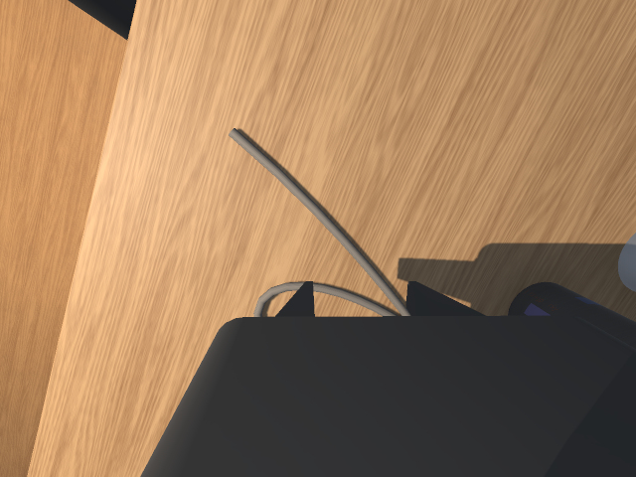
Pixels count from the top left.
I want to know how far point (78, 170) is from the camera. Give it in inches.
about 32.3 inches
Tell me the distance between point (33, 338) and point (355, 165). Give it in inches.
about 47.2 inches
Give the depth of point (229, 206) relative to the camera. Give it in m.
about 0.225 meters
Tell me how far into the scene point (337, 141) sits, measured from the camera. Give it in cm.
about 21.6 centimeters
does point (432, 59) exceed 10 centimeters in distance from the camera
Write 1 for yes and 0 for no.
1
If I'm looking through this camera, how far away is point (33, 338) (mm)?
about 934 millimeters
